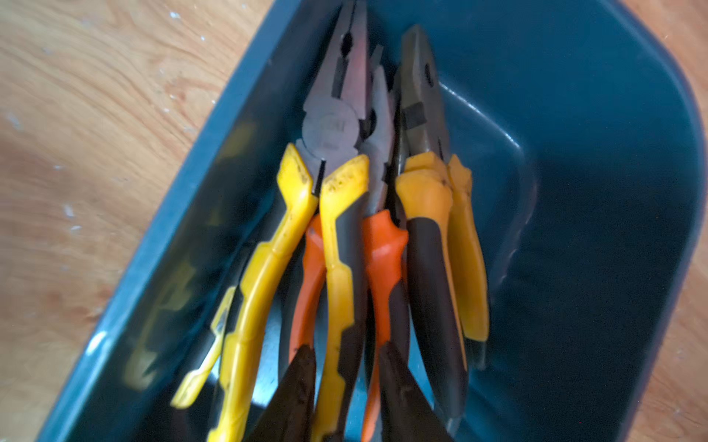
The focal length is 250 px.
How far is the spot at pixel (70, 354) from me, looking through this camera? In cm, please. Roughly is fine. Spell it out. eleven centimetres
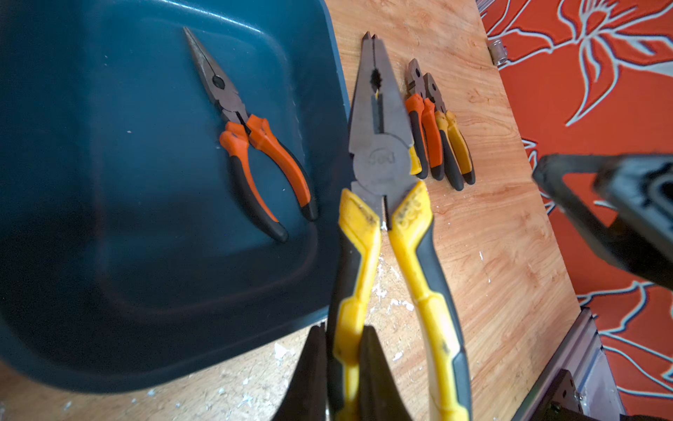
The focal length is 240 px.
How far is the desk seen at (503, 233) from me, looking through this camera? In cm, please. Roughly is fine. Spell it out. thirty-nine centimetres
